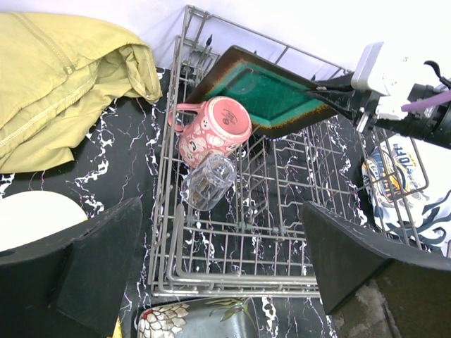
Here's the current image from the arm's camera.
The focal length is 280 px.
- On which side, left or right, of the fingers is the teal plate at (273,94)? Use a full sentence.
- With respect to the fingers, the teal plate at (273,94) is located on the right.
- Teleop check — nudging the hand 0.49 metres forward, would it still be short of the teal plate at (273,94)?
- no
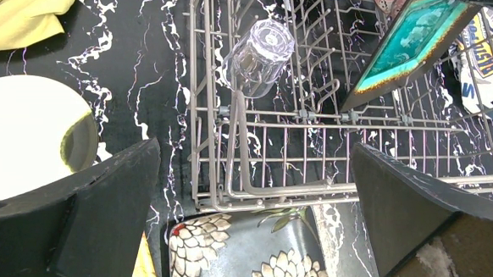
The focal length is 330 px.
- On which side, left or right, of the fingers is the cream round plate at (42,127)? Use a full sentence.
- With respect to the fingers, the cream round plate is located on the left.
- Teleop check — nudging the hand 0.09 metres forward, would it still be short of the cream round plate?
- yes
